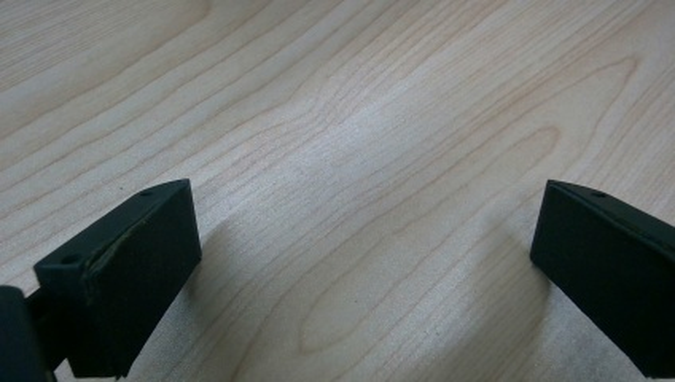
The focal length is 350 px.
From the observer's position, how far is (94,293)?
0.056 metres

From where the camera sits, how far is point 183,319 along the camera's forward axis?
9.2 cm

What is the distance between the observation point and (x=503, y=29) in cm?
13.7

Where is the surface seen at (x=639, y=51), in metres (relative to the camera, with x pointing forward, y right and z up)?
(0.133, 0.117, 0.054)

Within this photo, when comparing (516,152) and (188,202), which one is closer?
(188,202)

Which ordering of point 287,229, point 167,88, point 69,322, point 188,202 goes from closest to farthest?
1. point 69,322
2. point 188,202
3. point 287,229
4. point 167,88

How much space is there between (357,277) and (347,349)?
1.9cm

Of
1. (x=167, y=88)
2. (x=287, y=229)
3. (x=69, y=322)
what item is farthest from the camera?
(x=167, y=88)

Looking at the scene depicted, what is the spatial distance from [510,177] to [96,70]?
150mm

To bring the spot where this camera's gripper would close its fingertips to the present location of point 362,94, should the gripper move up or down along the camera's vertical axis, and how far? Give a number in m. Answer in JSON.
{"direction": "up", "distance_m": 0.036}

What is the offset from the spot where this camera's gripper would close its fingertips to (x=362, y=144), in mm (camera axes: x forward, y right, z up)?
(3, -2, 18)

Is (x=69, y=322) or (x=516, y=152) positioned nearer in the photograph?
(x=69, y=322)

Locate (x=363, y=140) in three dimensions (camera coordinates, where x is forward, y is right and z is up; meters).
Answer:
(0.115, 0.009, 0.017)

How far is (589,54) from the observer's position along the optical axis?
0.132 metres

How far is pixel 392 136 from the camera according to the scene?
0.116 meters

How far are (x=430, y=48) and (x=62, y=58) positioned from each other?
0.455 ft

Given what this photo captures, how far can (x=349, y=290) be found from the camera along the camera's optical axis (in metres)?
0.095

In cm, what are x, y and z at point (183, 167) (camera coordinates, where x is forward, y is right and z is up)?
(11.0, -4.9, 0.8)

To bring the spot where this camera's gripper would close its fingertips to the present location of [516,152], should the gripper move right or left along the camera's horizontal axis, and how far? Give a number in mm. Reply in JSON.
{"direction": "right", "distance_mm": 49}

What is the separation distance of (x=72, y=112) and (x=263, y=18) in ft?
0.253

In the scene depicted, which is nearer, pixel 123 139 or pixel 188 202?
pixel 188 202

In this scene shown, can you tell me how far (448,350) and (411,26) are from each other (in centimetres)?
11.7

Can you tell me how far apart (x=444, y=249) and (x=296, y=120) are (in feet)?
0.208

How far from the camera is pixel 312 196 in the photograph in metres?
0.106

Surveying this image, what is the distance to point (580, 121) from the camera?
0.392ft

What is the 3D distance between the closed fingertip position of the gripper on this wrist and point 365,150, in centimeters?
1.5

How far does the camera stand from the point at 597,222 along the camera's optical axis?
7.0cm
